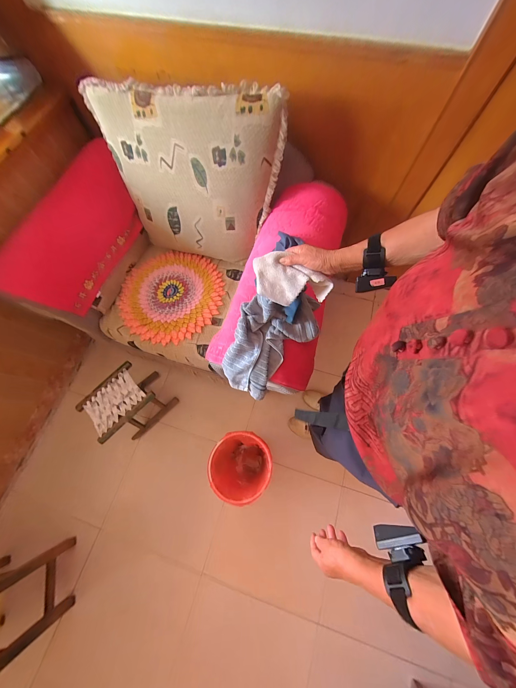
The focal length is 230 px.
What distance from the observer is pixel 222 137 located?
2.090 ft

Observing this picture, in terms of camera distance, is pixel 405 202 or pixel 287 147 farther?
pixel 405 202

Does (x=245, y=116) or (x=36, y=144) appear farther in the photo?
(x=36, y=144)

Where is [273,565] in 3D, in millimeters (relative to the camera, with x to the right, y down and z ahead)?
(66, 915, 957)

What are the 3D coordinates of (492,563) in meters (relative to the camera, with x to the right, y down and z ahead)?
(0.130, 0.121, 0.128)

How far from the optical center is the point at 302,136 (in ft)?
2.190

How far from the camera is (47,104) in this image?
79.6 cm

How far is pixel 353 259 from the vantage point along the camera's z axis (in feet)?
1.417

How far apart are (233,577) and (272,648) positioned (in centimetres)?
40.0

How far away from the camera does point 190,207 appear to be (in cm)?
81.7

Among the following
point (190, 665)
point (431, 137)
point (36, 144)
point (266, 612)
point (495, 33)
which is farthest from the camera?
point (266, 612)

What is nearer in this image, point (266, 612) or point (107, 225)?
point (107, 225)

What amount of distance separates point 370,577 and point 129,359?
1.156m

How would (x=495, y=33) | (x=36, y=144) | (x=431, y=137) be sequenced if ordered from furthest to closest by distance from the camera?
(x=36, y=144), (x=431, y=137), (x=495, y=33)

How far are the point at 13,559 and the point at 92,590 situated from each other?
1.091 feet

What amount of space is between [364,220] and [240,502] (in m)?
1.255

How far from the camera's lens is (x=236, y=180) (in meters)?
0.715

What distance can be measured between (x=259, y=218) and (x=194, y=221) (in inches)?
9.50

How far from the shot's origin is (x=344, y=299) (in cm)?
129.9

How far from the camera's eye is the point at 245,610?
41.29 inches

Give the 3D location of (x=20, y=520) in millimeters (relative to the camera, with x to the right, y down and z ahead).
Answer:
(-1000, 741, 973)

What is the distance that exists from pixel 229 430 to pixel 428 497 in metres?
0.968

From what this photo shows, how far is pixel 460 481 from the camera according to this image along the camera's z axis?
5.68 inches
